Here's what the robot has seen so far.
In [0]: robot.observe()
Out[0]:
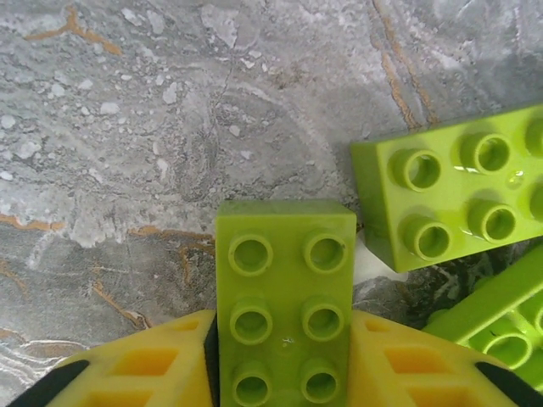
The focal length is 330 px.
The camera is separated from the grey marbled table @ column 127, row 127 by 0.084 m.
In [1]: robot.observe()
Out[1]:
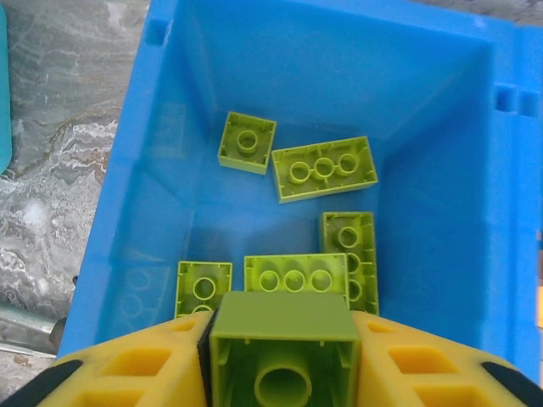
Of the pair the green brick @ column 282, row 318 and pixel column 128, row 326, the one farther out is pixel column 128, row 326.
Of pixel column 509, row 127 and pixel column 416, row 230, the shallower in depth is pixel column 509, row 127.
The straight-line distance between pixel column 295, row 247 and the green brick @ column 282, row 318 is 0.151 m.
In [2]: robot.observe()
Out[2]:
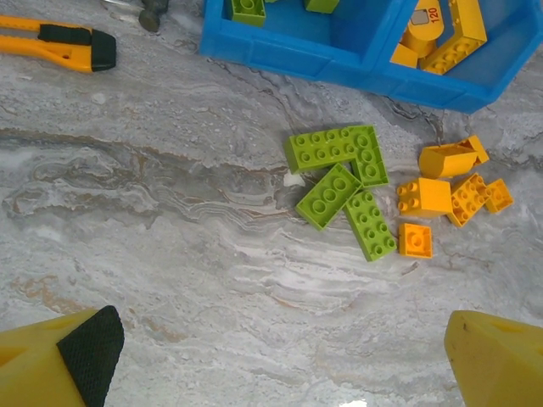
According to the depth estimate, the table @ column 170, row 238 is 0.266 m from the camera.
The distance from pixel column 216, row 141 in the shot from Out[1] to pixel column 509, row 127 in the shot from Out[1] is 0.163 m.
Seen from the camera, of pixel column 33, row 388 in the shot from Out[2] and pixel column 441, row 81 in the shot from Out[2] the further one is pixel column 441, row 81 in the shot from Out[2].
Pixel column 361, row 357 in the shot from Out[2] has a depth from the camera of 0.294 m.
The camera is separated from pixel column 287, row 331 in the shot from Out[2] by 0.278 m.
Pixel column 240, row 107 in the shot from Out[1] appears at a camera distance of 0.218 m.
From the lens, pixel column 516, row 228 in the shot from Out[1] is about 0.125 m away.
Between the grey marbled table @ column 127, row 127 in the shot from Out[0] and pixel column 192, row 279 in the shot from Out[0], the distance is 0.044 m.
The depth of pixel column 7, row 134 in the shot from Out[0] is 0.082 m.
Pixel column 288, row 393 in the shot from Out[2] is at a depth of 0.267 m.
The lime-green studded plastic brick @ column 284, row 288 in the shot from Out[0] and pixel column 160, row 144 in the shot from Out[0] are 0.048 m apart.
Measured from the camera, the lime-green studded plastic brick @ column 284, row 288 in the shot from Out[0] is 0.077 m away.
